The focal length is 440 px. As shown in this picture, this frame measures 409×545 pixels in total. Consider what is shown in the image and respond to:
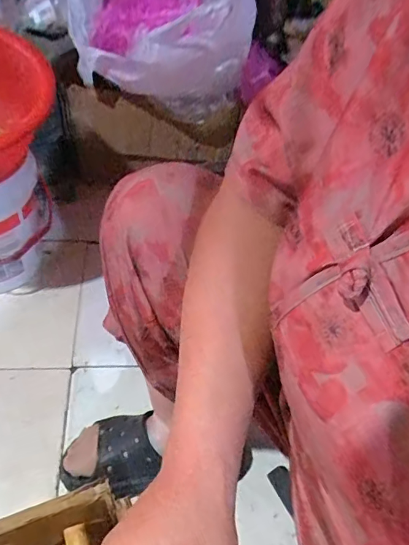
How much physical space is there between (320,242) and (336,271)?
0.02 m

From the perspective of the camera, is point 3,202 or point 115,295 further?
point 3,202

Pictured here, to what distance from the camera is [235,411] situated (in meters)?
0.27

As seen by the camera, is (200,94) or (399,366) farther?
(200,94)

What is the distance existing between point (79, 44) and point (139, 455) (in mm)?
869

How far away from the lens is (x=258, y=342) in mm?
288

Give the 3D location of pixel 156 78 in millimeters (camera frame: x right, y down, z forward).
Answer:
(-102, -403, 949)

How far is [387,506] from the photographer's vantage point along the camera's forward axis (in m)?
0.18

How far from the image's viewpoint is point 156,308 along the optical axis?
368mm

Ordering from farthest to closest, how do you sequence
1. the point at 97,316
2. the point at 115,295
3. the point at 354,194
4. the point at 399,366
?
1. the point at 97,316
2. the point at 115,295
3. the point at 354,194
4. the point at 399,366

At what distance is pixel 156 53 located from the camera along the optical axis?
2.974 ft

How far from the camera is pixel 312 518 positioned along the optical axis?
314 millimetres

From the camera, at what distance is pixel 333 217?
0.22 metres

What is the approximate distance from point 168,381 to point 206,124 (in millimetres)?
718

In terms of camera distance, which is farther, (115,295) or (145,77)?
(145,77)

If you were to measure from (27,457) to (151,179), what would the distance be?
510 mm

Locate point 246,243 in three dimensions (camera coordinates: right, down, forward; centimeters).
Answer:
(2.7, -1.8, 29.4)

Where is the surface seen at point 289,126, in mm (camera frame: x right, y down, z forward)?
(47, -81, 255)

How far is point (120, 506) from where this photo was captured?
395mm

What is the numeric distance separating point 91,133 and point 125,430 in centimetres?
70.4

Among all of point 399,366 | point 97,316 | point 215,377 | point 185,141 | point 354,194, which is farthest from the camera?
point 185,141

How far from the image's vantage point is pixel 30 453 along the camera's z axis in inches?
25.31

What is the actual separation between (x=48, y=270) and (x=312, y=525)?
0.76 meters
